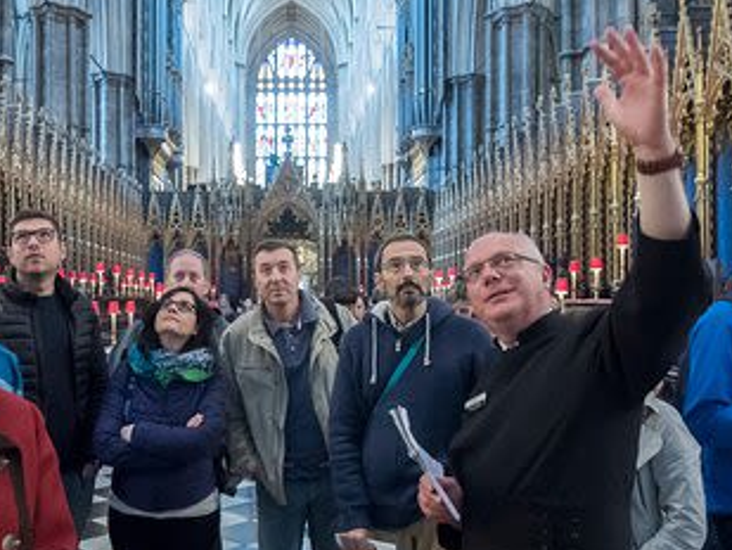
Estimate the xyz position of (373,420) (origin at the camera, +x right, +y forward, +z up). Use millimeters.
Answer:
(13, 2462, -456)

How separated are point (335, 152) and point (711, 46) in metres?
44.9

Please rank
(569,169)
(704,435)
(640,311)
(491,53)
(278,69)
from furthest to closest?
(278,69) > (491,53) > (569,169) > (704,435) > (640,311)

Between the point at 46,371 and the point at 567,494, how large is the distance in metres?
1.91

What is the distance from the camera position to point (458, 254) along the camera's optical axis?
15478mm

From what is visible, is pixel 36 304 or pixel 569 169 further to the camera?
pixel 569 169

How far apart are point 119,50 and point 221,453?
21949 millimetres

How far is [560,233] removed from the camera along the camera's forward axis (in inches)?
442

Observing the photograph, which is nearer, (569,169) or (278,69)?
(569,169)

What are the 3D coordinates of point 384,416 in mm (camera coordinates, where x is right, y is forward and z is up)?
(49, 2433, -436)

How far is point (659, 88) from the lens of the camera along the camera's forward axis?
129 cm

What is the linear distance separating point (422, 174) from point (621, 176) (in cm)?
1692

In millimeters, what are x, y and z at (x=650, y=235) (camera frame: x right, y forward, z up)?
(457, 1350, 62)

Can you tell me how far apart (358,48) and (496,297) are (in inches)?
1754

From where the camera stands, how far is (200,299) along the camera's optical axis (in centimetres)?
268

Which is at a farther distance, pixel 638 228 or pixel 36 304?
pixel 36 304

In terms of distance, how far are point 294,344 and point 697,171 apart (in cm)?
680

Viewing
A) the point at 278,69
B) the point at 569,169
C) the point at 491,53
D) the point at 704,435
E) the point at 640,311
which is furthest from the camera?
the point at 278,69

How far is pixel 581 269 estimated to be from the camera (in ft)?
34.4

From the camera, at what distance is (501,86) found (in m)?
17.7

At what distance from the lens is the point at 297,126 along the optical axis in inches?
2173

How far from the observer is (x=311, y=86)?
2233 inches

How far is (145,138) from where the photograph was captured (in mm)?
24639
